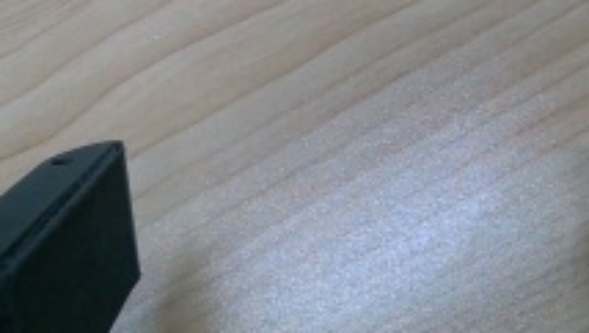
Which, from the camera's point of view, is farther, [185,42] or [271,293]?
[185,42]

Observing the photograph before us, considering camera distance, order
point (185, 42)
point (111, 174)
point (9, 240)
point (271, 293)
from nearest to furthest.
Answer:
1. point (9, 240)
2. point (111, 174)
3. point (271, 293)
4. point (185, 42)

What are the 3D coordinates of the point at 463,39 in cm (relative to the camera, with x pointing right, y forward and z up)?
(3.6, 12.7, 2.7)

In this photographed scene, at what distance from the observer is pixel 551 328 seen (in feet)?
0.320

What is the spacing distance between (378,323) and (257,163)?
40 millimetres

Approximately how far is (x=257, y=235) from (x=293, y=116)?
0.027 m

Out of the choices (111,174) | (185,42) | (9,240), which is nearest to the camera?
(9,240)

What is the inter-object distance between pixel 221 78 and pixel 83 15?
1.59 inches

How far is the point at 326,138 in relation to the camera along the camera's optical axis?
12.1 cm

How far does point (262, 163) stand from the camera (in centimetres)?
12.0

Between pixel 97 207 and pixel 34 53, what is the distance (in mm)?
77

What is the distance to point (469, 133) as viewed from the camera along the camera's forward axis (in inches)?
4.59

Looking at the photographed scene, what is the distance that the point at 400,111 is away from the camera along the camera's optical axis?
4.77 inches

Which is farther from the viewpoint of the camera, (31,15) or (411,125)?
(31,15)

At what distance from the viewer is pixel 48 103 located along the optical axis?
135 mm

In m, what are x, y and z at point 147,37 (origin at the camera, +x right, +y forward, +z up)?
(-0.033, 0.140, 0.029)

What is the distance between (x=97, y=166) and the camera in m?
0.084

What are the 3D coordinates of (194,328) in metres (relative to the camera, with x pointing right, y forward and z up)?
(-0.018, 0.107, -0.029)

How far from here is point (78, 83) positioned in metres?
0.137

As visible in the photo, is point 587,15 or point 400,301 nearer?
point 400,301

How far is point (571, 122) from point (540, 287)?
3.5 centimetres

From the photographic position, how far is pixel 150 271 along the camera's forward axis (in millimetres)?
113

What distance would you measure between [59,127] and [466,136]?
86 millimetres
